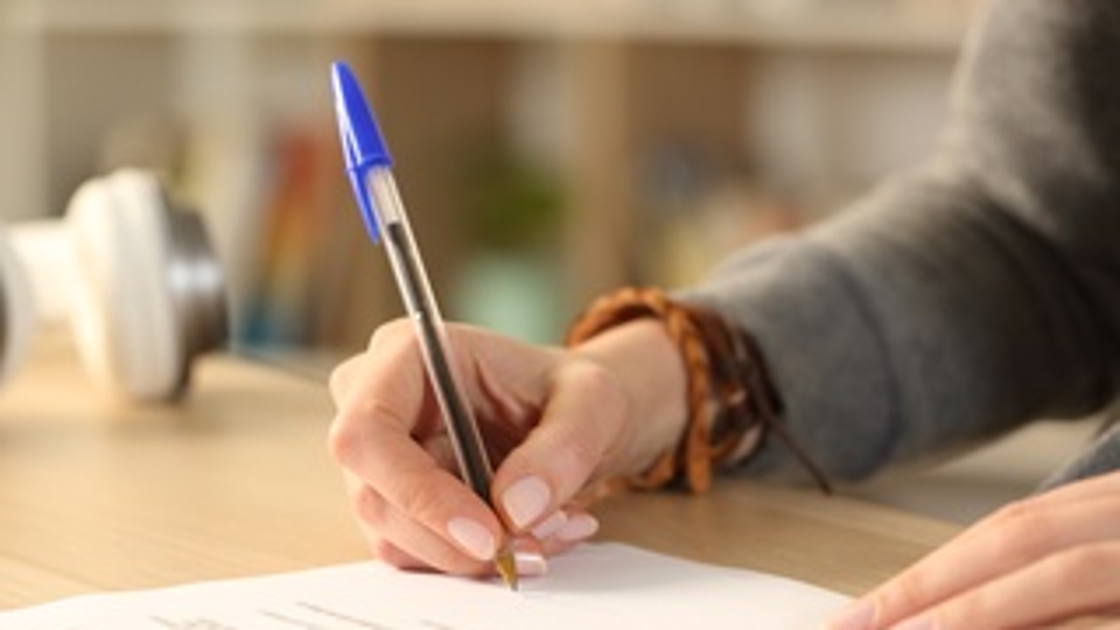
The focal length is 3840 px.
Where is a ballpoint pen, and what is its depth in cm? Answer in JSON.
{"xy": [411, 288], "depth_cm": 103.2}
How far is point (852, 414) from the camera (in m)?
1.194
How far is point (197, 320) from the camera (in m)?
1.287
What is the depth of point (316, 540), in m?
1.076
